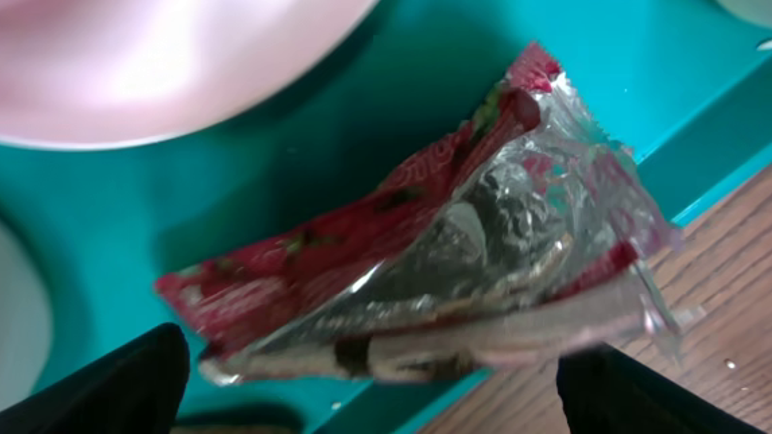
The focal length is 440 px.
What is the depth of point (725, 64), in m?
0.120
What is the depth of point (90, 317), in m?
0.149
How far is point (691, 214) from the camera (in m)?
0.122
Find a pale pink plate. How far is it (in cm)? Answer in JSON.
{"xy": [117, 45], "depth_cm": 11.0}
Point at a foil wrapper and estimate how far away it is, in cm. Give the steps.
Location: (512, 220)
Endpoints: (307, 374), (635, 166)
Size in the image = sqrt((635 - 307)^2 + (374 - 166)^2) = 388 px
Physical size ≈ 8.7 cm
Depth = focal length * physical size / size in the image = 440 * 8.7 / 388 = 9.9 cm
